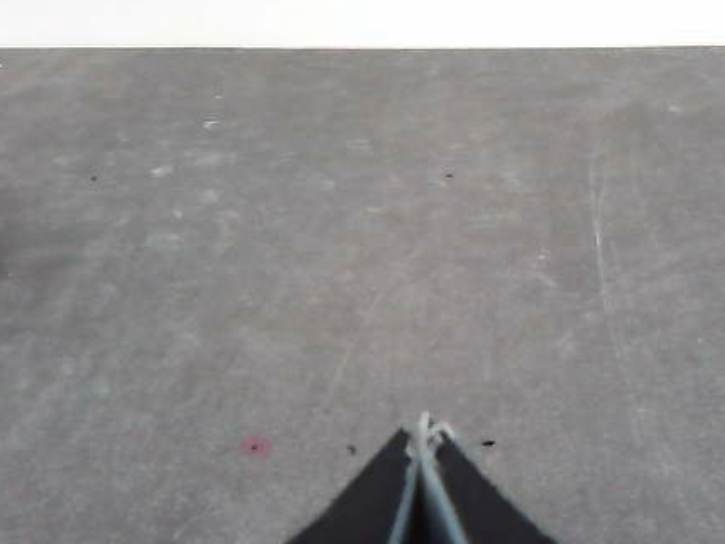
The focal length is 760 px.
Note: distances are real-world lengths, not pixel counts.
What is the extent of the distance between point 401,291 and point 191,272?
0.110 metres

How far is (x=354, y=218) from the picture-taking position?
45.6 centimetres

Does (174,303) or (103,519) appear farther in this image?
(174,303)

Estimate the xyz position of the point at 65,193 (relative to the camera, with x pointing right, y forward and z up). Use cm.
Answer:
(-18.2, 49.1, 4.8)

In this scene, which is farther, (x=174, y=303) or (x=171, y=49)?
(x=171, y=49)

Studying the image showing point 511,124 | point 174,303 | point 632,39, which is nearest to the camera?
point 174,303

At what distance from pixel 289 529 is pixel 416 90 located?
458 millimetres

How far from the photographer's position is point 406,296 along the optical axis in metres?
0.384

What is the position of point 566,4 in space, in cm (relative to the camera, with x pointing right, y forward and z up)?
(19.2, 71.5, 25.2)

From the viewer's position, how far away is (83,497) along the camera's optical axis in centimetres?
28.1

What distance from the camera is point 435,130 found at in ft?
1.874

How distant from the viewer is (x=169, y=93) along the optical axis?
642mm

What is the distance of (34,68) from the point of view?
702 mm

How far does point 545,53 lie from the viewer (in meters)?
0.733

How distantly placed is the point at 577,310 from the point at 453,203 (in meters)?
0.128

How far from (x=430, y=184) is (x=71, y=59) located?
15.84 inches

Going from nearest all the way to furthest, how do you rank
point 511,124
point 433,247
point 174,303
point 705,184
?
point 174,303, point 433,247, point 705,184, point 511,124

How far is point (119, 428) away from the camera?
0.310 m

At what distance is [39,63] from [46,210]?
299 mm

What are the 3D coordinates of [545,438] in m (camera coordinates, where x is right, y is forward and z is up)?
(0.072, 0.296, -0.066)

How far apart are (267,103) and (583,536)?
455mm

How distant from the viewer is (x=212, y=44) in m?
0.746

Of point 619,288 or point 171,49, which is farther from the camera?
point 171,49
